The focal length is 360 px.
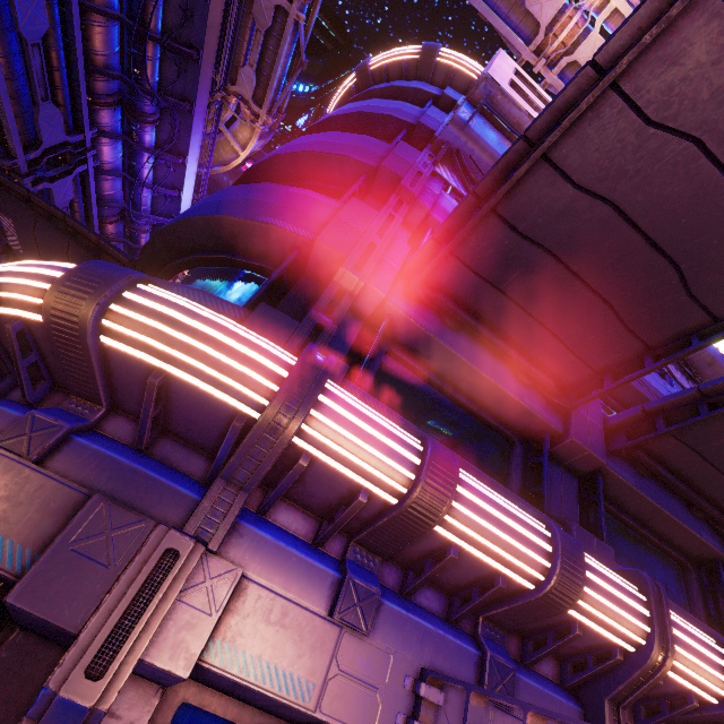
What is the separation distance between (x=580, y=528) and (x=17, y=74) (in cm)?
1546

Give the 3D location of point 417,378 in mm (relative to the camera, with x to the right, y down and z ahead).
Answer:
(975, 286, 6301)

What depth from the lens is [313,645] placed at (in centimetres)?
320

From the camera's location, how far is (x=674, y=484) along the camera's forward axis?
283 inches

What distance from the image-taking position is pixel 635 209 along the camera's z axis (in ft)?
14.7

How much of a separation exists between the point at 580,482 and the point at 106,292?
7.96 m

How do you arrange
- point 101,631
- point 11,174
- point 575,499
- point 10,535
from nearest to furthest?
point 101,631, point 10,535, point 575,499, point 11,174

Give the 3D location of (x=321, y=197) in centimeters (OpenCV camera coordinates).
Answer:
(-69, -282, 619)

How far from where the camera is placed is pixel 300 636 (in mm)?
3178

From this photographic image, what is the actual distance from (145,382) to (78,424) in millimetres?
709

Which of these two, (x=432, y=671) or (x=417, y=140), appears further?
(x=417, y=140)

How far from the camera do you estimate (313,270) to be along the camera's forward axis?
5516mm

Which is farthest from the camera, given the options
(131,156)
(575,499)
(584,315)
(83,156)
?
(131,156)

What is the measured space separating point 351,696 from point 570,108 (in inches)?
247

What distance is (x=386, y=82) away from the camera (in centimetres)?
1247

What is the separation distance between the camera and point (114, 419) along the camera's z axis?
3.56 metres

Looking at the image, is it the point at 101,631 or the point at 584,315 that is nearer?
the point at 101,631

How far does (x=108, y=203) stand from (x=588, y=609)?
60.1 feet

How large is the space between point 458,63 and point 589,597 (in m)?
14.4

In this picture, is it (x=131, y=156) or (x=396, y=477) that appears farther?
(x=131, y=156)

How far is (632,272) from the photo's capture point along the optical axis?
5000 millimetres

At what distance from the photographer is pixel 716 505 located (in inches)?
295

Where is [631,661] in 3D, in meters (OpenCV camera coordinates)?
(3.06, 3.40, 4.11)
